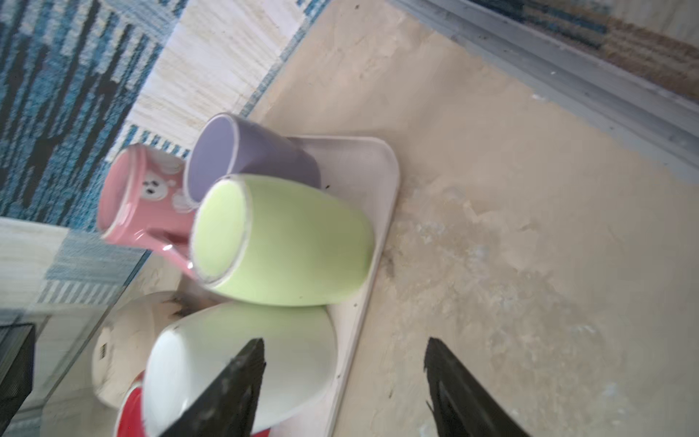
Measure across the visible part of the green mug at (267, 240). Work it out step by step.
Real size: about 11.8 cm
Edge pixels: (193, 225), (370, 263)
Size in the image = sqrt((370 - 193)^2 + (263 - 225)^2) = 181 px
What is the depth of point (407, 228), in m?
0.185
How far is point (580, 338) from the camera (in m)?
0.122
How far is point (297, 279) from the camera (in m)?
0.141
